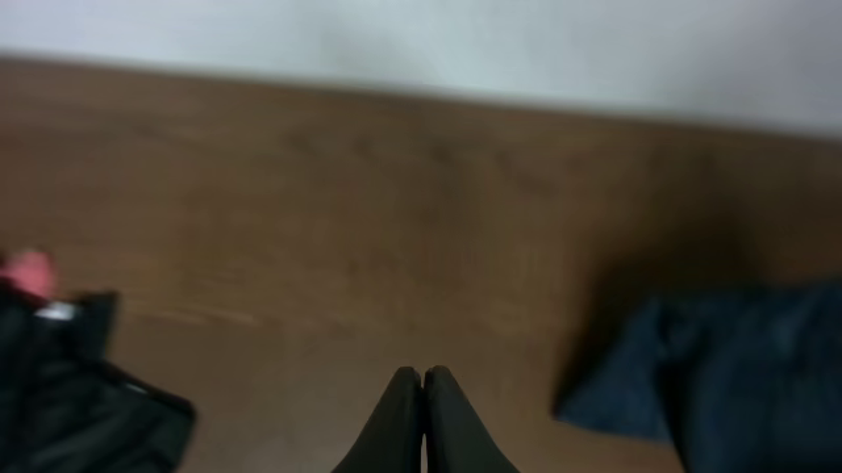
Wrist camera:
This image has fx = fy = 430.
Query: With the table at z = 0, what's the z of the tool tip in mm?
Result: 417mm
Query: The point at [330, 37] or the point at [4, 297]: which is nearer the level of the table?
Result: the point at [4, 297]
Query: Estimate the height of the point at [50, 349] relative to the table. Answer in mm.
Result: 18mm
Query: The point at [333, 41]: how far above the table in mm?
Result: 70mm
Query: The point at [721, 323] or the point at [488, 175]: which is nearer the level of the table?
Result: the point at [488, 175]
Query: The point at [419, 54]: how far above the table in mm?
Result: 59mm
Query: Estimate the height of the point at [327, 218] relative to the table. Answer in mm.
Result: 0mm
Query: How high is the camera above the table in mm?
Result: 518mm
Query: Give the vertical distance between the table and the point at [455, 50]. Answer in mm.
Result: 71mm
